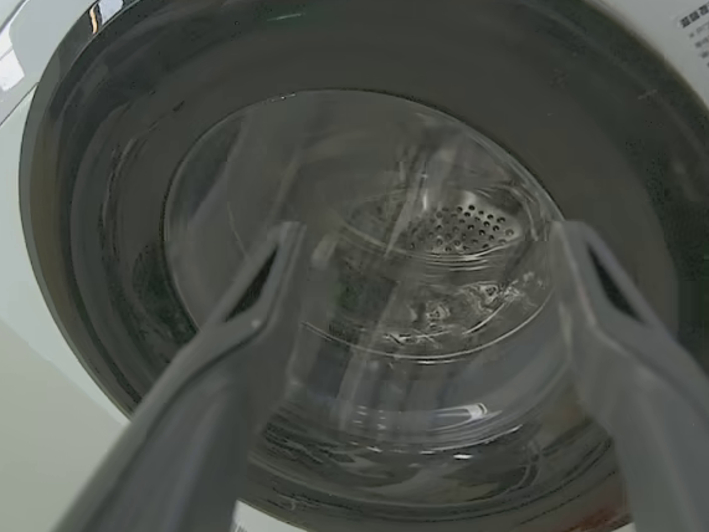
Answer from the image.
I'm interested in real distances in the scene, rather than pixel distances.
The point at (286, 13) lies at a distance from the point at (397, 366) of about 32 centimeters.
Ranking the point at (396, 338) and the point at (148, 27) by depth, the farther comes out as the point at (396, 338).
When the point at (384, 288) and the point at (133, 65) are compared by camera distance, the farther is the point at (384, 288).
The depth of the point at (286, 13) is 32 centimeters.
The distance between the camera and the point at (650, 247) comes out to 34 centimeters.
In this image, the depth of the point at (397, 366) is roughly 54 centimeters.
